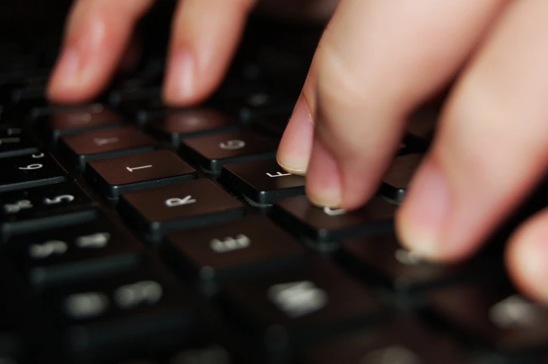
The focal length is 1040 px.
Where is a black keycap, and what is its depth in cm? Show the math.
Pixel: (303, 302)
Endpoints: (227, 302), (378, 302)
Apparent size = 378 - 227 = 151 px
Physical size ≈ 1.6 cm
Depth = focal length × physical size / apparent size = 1040 × 1.6 / 151 = 11.0 cm
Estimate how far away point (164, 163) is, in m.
0.153
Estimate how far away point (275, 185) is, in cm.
14.1
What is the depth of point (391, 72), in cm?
13.0
